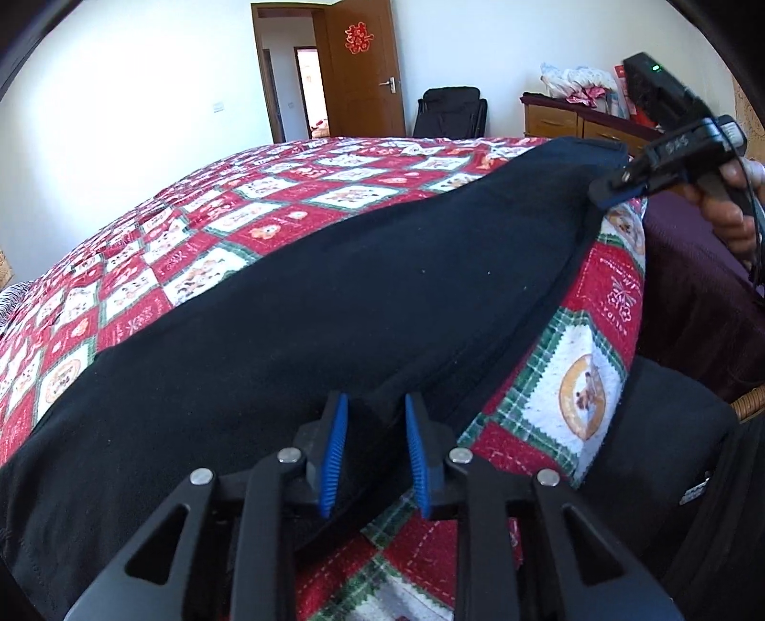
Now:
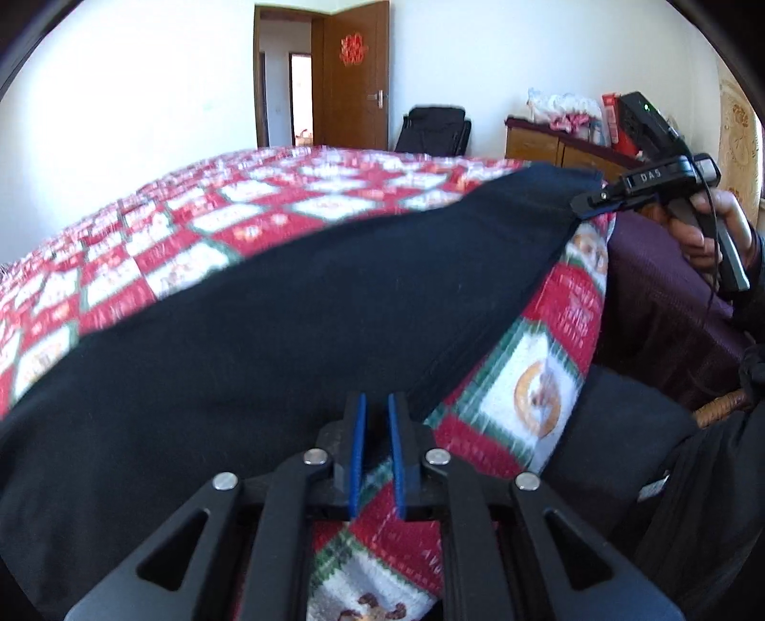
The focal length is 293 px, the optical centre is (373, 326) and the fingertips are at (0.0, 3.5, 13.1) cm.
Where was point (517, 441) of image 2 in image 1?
[562, 447]
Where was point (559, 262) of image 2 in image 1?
[597, 242]
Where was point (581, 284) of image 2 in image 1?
[621, 266]
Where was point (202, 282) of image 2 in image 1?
[217, 287]
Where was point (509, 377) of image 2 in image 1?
[553, 376]
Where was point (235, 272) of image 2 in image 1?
[249, 273]
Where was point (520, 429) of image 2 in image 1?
[565, 433]
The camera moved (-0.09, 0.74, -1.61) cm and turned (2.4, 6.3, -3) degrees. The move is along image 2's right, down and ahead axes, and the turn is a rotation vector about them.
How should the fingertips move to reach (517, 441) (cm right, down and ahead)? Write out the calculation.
Match in image 1: (562, 447)
Lens distortion: too large to triangulate
Estimated depth ≈ 13.6 cm
Right of the camera ≈ 7.8 cm
Down from the camera ≈ 6.3 cm
Offset = (right, down, depth) - fingertips = (7.8, 6.3, 13.6) - (0.0, 3.5, 13.1) = (7.8, 2.8, 0.5) cm
Between the fingers? no
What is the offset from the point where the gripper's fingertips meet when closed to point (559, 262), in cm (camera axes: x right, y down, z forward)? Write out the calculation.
Match in image 1: (597, 242)
Lens distortion: too large to triangulate
Estimated depth ≈ 22.8 cm
Right of the camera ≈ 17.3 cm
Down from the camera ≈ -5.9 cm
Offset = (right, down, depth) - fingertips = (17.3, -5.9, 22.8) - (0.0, 3.5, 13.1) = (17.3, -9.4, 9.7) cm
Between the fingers? no
